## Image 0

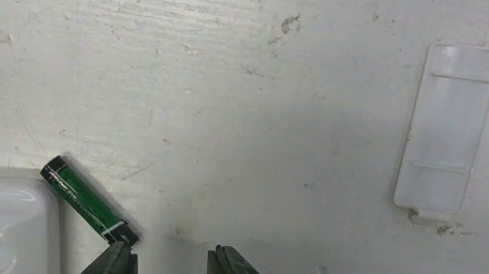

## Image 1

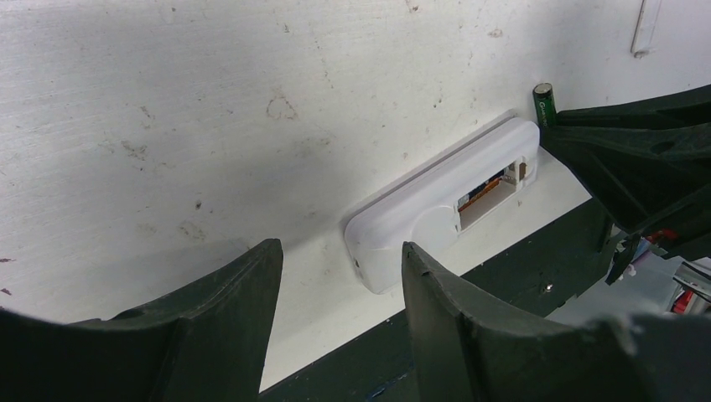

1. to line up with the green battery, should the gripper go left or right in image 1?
right
